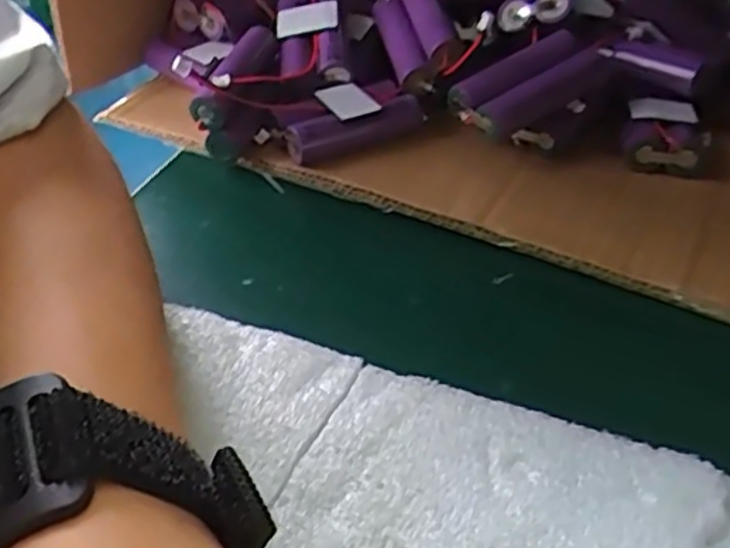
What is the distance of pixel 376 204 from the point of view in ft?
1.141

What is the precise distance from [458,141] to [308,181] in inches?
2.84

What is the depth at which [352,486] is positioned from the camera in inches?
8.89

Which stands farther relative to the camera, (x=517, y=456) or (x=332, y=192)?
(x=332, y=192)

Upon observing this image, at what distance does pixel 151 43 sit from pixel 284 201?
13.7 centimetres

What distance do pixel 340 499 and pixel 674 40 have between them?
297mm

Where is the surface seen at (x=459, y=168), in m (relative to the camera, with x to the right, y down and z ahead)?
(0.043, -0.047, 0.355)

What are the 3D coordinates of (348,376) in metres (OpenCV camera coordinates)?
(-0.006, 0.034, 0.259)

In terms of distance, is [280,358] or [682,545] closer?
[682,545]

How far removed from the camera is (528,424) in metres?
0.246

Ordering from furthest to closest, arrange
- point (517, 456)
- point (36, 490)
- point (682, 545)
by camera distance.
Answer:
point (517, 456) → point (682, 545) → point (36, 490)

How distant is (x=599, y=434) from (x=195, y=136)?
0.236 m

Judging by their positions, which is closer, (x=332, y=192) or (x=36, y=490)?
(x=36, y=490)

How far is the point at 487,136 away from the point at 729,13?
14.4 cm

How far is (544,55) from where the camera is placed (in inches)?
14.57

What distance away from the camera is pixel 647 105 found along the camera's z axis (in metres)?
0.379

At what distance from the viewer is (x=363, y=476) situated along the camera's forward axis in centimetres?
22.8

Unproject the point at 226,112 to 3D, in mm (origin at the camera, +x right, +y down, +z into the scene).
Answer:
(-62, -72, 351)

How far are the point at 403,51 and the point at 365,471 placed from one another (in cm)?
22.6

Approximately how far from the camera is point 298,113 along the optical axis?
0.364 m

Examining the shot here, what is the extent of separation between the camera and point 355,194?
0.351m

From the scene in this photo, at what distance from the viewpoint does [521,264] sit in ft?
1.059

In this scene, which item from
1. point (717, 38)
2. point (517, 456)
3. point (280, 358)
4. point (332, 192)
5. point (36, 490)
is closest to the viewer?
point (36, 490)
